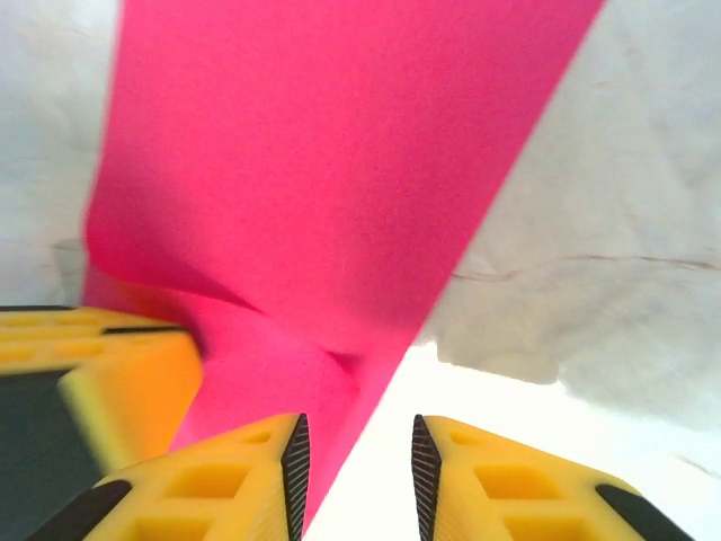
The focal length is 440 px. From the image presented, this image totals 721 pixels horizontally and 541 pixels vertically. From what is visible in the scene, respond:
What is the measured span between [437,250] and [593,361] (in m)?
0.042

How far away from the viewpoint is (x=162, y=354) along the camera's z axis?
11.0 centimetres

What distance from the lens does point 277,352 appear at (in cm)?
12.0

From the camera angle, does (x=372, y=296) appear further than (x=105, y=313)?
No

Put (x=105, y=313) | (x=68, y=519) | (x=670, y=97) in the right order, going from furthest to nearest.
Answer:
(x=105, y=313) > (x=670, y=97) > (x=68, y=519)

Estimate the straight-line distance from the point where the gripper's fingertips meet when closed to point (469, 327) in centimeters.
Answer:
3.5

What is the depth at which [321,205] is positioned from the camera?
103mm

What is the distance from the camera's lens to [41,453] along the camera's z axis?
0.277ft

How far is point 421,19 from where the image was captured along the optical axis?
8.4 centimetres

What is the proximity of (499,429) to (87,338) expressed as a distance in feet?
0.339

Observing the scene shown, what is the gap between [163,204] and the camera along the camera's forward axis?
0.378 ft

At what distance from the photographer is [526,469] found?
0.069m

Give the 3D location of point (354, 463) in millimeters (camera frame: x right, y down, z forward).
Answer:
(0, 55, 126)

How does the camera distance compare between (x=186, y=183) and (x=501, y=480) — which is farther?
(x=186, y=183)

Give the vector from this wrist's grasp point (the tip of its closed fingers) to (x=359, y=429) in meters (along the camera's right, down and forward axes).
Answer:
(0.000, 0.008, 0.029)

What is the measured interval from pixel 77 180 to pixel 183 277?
0.040m

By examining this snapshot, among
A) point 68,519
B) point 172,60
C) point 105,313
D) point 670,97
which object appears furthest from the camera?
point 105,313

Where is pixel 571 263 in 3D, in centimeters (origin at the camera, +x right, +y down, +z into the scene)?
(4.5, -0.2, 9.1)

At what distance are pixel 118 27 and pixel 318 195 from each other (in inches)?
2.42

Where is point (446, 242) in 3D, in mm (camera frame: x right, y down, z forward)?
(20, -6, 97)

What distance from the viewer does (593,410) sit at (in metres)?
0.101

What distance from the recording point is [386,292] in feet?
0.346

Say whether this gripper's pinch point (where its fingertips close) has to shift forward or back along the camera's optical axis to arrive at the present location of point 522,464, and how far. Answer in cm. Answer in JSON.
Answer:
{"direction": "back", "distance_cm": 2.3}

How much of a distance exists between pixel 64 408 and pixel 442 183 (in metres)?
0.088

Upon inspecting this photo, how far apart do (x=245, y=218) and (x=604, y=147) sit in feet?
0.262

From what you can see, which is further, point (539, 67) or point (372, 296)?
point (372, 296)

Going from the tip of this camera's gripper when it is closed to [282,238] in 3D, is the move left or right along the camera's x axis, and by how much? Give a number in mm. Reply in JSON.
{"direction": "left", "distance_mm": 19}
